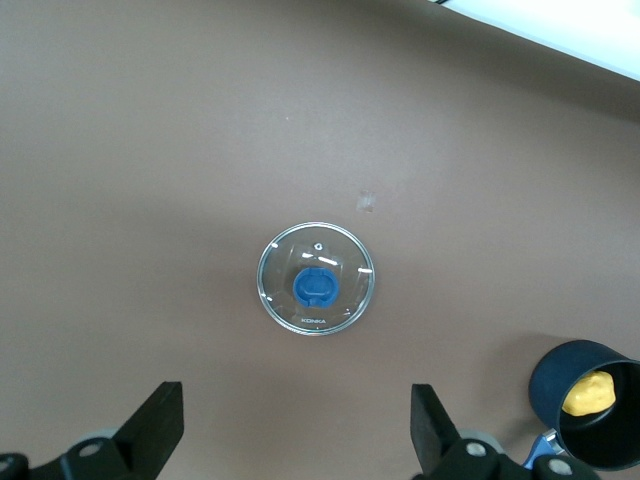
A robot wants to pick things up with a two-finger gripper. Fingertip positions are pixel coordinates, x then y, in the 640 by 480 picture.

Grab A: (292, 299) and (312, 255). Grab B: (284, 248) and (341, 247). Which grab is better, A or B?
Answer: A

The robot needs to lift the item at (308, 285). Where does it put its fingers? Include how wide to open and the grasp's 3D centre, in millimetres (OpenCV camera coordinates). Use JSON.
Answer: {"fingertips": [[286, 283], [343, 280]], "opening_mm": 80, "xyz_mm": [-12, 54, 556]}

